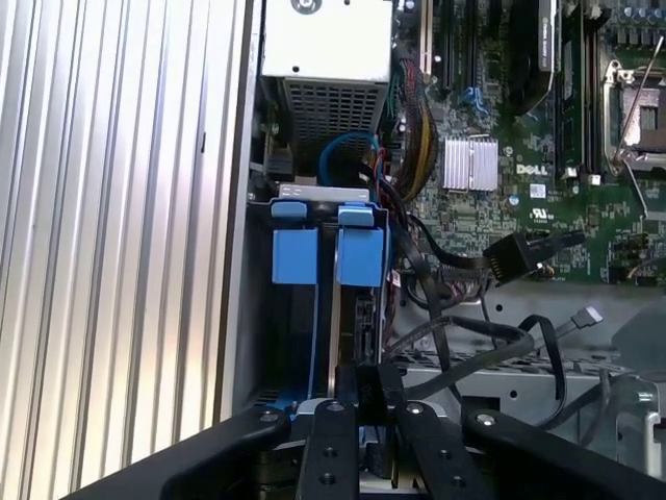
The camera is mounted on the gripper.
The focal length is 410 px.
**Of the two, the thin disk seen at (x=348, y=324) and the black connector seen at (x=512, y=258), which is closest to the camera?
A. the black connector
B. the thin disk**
A.

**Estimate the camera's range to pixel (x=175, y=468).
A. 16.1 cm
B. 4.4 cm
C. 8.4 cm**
C.

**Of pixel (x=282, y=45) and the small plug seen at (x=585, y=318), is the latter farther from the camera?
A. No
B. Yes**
B.

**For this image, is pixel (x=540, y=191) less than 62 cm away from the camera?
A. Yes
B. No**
A.

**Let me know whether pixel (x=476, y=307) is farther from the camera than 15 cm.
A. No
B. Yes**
B.

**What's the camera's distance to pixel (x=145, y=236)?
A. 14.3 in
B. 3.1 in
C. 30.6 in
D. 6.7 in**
A.

